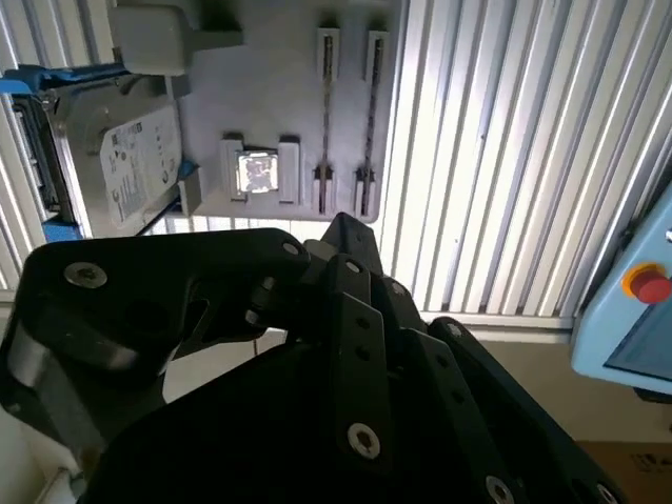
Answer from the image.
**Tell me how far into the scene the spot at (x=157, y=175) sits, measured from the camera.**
~30.3 centimeters

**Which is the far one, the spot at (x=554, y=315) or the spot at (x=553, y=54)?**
the spot at (x=554, y=315)

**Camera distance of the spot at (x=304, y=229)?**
~39.2 centimeters

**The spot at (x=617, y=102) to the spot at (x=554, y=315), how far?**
~21.7 centimeters

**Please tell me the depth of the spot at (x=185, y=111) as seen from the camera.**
~33.4 centimeters

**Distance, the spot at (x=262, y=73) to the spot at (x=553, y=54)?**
~22.5 centimeters

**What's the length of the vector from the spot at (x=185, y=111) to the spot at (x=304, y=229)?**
~14.3 centimeters

